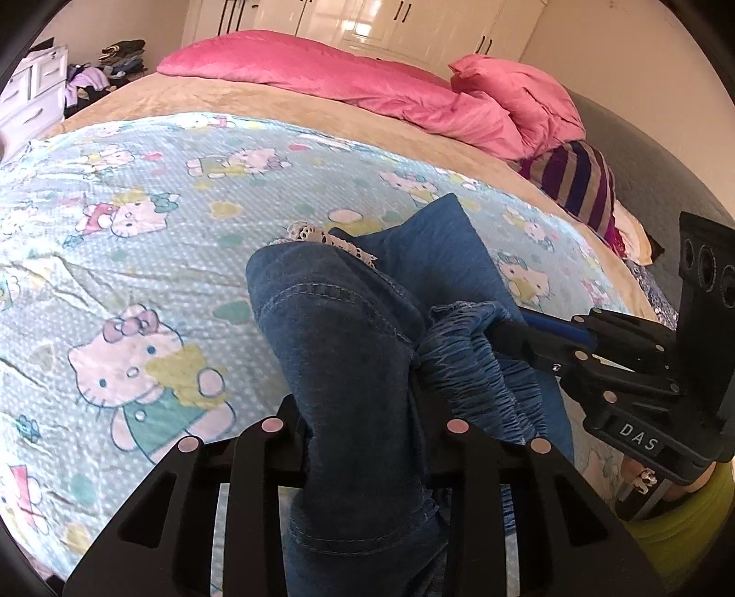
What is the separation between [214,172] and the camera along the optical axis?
27.4 centimetres

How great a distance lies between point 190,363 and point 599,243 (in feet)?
3.26

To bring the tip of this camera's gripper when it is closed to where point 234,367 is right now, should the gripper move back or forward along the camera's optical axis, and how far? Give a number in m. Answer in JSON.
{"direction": "forward", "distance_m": 0.026}

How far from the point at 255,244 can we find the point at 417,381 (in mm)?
184

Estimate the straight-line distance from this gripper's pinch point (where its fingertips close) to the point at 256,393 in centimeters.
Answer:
7.0

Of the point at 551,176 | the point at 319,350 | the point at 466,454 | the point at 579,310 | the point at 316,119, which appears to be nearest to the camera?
the point at 466,454

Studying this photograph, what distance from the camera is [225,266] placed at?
20.1cm

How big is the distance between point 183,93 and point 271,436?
2.788 ft

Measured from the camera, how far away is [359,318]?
0.11 m

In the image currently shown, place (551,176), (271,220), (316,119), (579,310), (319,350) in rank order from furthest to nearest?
(551,176)
(316,119)
(579,310)
(271,220)
(319,350)

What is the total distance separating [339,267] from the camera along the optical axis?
0.422 feet

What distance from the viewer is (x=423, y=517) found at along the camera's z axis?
3.05 inches

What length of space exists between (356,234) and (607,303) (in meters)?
0.48

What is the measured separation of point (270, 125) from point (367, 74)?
464 mm

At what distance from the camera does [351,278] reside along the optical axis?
0.13 metres

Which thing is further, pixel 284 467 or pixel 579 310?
pixel 579 310

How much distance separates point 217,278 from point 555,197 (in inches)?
37.68

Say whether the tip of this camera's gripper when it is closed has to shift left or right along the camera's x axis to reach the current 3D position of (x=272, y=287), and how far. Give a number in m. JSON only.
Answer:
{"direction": "left", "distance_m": 0.041}

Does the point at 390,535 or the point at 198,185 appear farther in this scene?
the point at 198,185

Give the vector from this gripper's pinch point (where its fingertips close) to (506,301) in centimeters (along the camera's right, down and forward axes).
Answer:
(7.8, -3.6, 1.2)

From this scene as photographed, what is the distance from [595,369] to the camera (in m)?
0.09

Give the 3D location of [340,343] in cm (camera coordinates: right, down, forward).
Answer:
(-0.9, 1.4, 9.9)

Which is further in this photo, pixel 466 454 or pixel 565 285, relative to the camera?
pixel 565 285

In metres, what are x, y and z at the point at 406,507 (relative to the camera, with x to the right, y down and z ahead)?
(0.014, 0.070, 0.077)

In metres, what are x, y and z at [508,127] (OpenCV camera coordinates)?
(0.463, -0.563, 0.694)

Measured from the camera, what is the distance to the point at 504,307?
135 mm

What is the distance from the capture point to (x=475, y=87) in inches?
25.19
